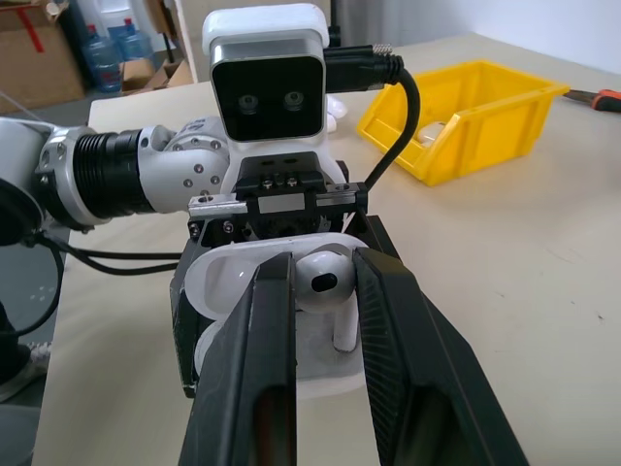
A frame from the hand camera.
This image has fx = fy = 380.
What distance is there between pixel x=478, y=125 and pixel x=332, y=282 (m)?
About 0.340 m
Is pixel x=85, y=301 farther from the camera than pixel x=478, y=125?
No
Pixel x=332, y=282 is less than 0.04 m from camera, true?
No
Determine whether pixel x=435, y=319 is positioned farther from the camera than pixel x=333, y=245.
No
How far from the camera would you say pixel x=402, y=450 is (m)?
About 0.065 m
